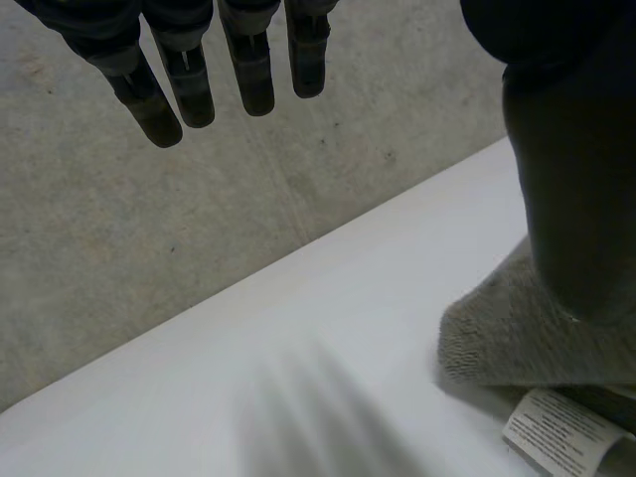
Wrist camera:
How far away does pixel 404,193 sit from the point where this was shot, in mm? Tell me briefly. Pixel 404,193 is at a depth of 750 mm.
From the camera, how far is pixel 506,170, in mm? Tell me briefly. The camera sees pixel 506,170 at a depth of 638 mm.
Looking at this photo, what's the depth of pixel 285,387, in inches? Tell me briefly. The estimated depth of pixel 285,387 from the camera is 13.7 in.
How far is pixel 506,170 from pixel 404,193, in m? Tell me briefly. The segment joining pixel 506,170 and pixel 404,193 has a length of 0.183 m.
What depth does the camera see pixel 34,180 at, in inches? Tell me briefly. Pixel 34,180 is at a depth of 21.7 in.
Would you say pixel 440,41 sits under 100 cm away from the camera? yes
